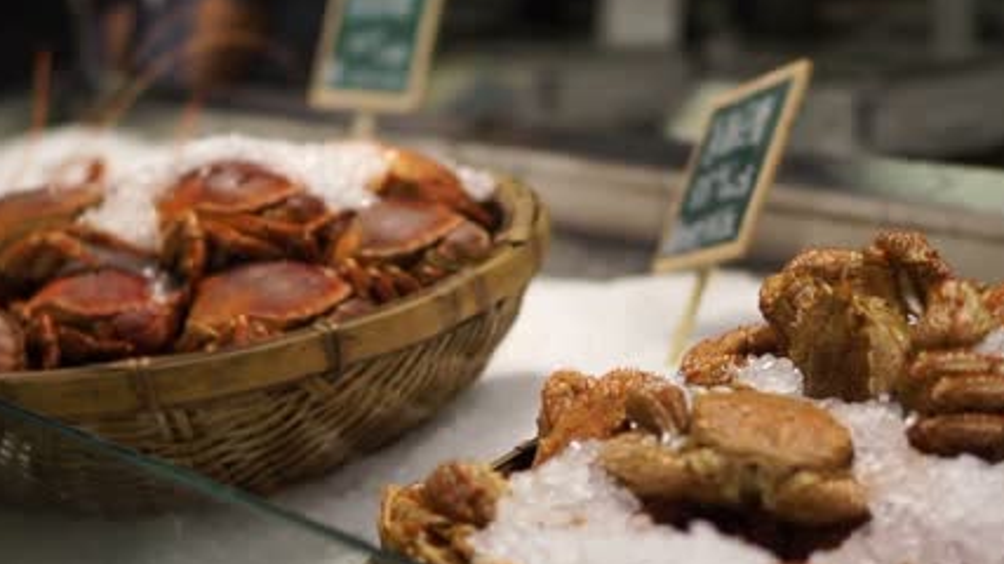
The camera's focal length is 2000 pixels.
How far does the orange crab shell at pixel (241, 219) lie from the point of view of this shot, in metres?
1.571m.
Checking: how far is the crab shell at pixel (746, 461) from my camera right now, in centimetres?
110.5cm.
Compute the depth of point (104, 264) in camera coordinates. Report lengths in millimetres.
1561mm.
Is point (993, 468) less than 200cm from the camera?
Yes.
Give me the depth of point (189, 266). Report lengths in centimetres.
154.8cm.
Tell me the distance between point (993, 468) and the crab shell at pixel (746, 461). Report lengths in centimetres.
14.6cm.
